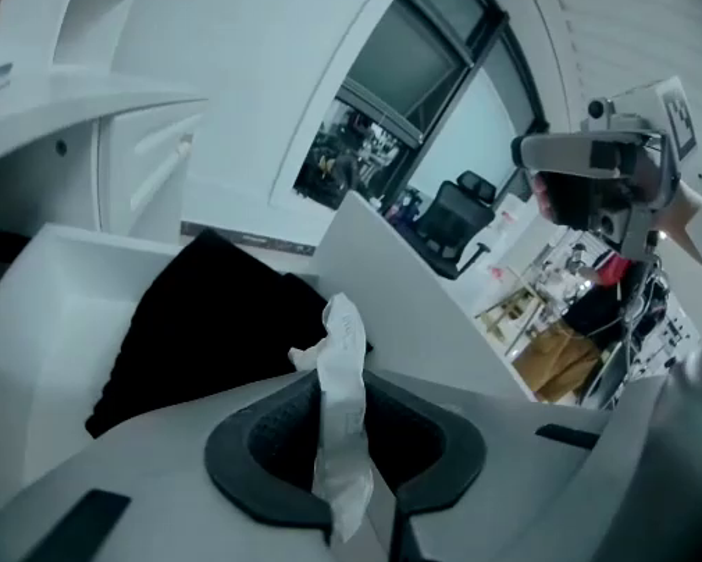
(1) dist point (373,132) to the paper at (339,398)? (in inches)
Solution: Approximately 68.9in.
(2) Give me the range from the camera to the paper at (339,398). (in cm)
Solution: Approximately 9.6cm.
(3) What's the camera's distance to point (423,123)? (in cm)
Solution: Approximately 149.0cm.
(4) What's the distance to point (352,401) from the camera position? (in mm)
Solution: Approximately 96mm.
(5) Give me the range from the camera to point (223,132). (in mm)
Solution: Approximately 730mm.
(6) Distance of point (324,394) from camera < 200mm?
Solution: Yes.
